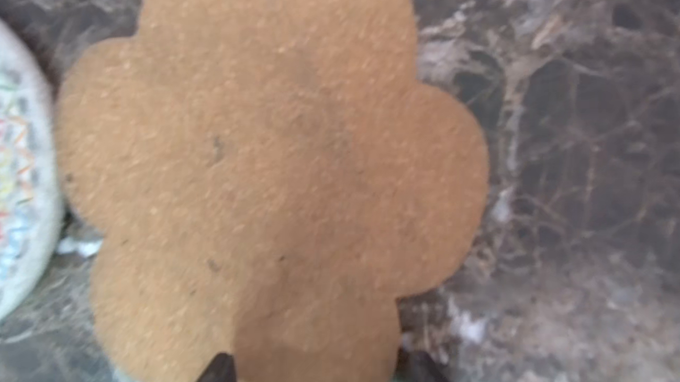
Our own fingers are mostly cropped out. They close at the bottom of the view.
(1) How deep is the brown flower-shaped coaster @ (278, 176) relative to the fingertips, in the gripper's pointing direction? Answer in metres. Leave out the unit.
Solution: 0.021
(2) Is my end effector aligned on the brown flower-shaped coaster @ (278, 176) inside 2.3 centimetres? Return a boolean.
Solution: false
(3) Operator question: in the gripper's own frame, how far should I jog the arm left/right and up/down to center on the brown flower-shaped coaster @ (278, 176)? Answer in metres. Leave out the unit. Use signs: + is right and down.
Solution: (-0.009, -0.044)
